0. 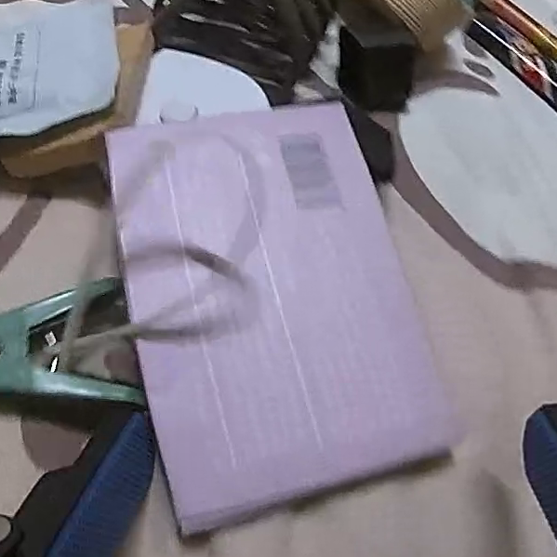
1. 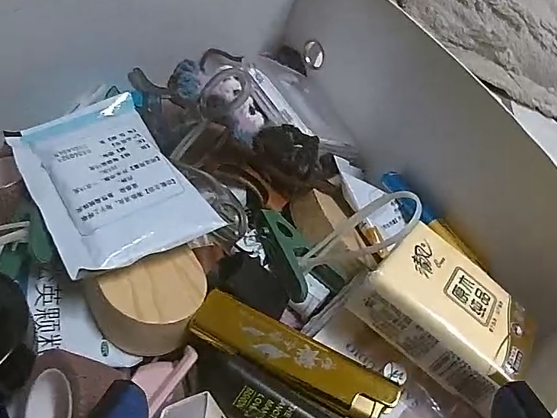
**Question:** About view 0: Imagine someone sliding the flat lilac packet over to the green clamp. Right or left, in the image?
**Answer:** Left.

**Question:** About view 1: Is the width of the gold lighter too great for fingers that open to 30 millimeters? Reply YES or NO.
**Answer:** NO.

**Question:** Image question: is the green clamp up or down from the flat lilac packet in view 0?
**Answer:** Down.

